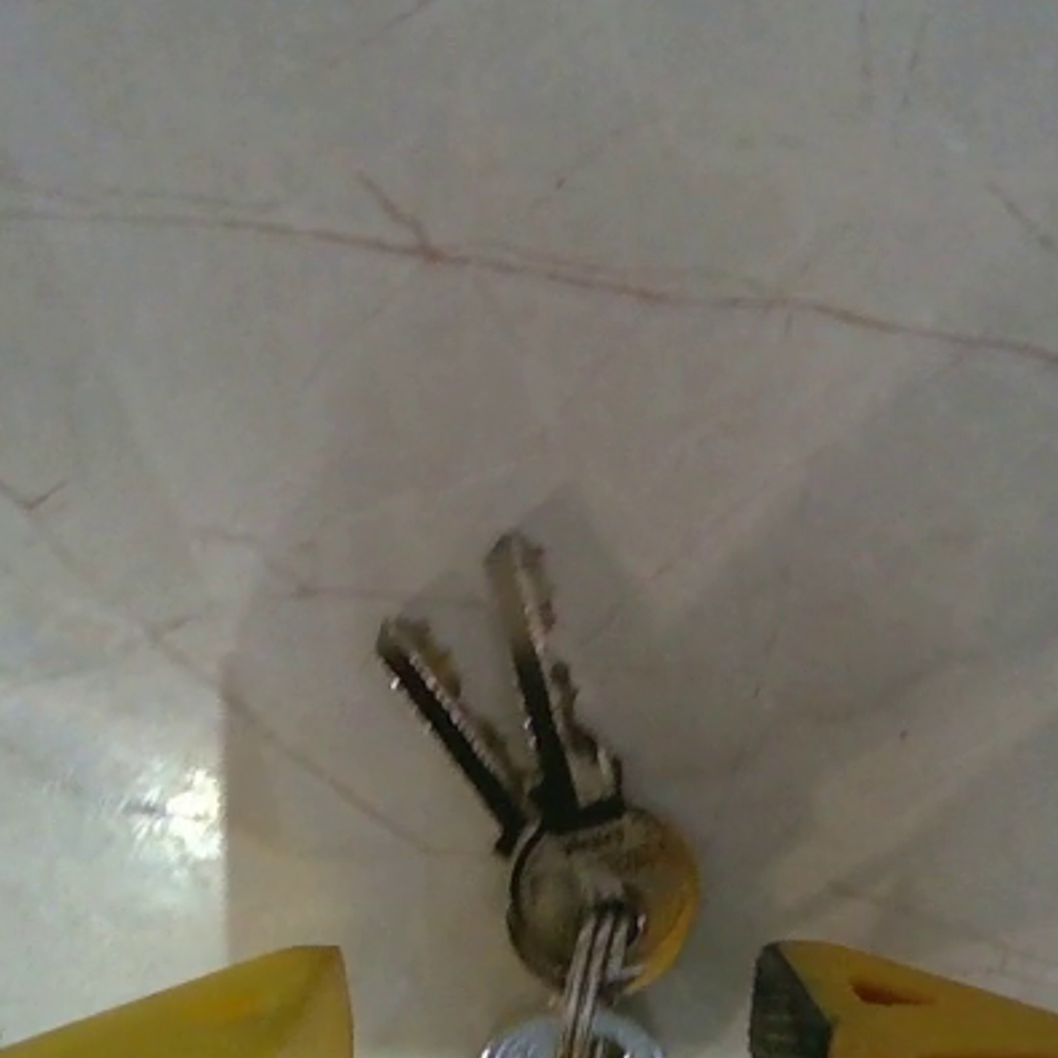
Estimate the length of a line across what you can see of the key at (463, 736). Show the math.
Physical size ≈ 2.2 cm
Edge pixels: (392, 620), (523, 832)
Apparent size = sqrt((523 - 392)^2 + (832 - 620)^2) = 249 px
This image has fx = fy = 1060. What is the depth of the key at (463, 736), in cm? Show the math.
Distance = focal length * physical size / apparent size = 1060 * 2.2 / 249 = 9.4 cm
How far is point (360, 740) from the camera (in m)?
0.092
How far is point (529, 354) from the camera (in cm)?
8.3
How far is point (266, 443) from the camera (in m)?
0.085
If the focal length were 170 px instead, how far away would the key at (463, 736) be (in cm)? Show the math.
Distance = focal length * physical size / apparent size = 170 * 2.2 / 249 = 1.5 cm
